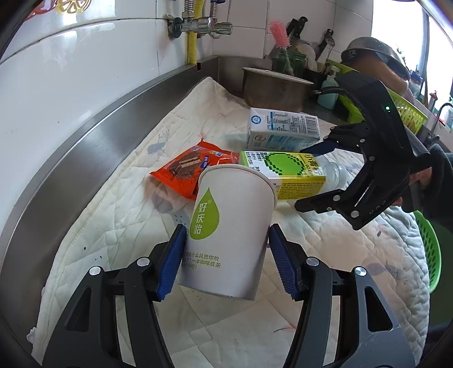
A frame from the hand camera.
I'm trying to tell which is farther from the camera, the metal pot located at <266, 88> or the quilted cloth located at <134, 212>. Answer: the metal pot
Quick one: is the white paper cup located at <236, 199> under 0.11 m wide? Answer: yep
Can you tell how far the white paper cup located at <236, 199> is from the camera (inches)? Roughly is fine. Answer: approximately 4 in
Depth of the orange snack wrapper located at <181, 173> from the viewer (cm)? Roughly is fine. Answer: approximately 21 cm
